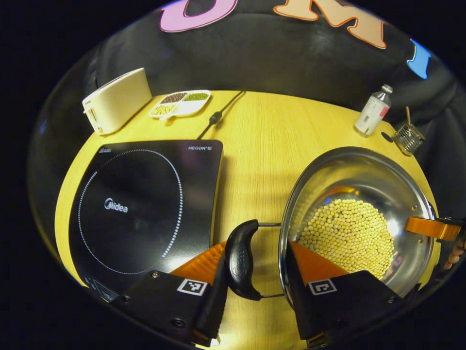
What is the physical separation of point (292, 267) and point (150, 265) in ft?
0.453

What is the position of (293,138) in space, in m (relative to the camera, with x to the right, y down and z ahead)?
(0.121, -0.087, 0.288)

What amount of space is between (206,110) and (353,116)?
454mm

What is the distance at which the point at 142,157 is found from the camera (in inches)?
7.89

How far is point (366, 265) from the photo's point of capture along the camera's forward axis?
11.6cm

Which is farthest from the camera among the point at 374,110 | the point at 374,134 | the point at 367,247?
the point at 374,134

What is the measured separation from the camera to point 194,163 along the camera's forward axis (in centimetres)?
19.2

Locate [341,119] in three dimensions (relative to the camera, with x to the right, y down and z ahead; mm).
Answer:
(304, -189, 343)

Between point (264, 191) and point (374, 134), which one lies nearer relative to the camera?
point (264, 191)

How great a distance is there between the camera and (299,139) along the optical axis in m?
0.285

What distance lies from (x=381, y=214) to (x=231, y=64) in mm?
545

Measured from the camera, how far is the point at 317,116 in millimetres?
345

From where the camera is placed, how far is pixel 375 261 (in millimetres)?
113

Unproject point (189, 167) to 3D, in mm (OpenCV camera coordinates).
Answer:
(-54, -11, 188)

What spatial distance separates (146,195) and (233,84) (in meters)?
0.447

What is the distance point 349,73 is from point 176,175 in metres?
0.544

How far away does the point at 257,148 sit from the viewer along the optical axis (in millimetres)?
270

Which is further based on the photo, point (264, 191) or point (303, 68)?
point (303, 68)

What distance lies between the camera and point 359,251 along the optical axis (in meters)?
0.132

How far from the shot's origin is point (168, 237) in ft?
0.452

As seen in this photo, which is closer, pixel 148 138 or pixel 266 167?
pixel 266 167

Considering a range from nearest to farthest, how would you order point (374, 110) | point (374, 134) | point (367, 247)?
point (367, 247) → point (374, 110) → point (374, 134)
